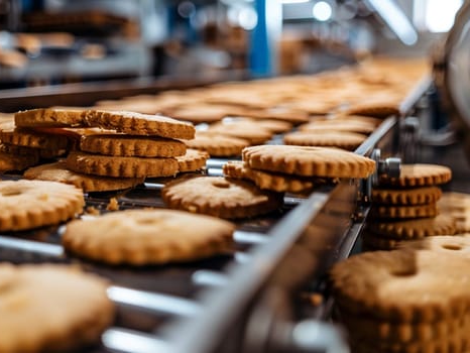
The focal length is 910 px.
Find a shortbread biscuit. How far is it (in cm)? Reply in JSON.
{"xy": [148, 237], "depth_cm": 35.1}
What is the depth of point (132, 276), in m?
0.343
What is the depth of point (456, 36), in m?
0.613
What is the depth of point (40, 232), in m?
0.390
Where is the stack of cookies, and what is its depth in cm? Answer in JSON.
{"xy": [408, 207], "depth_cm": 57.4}
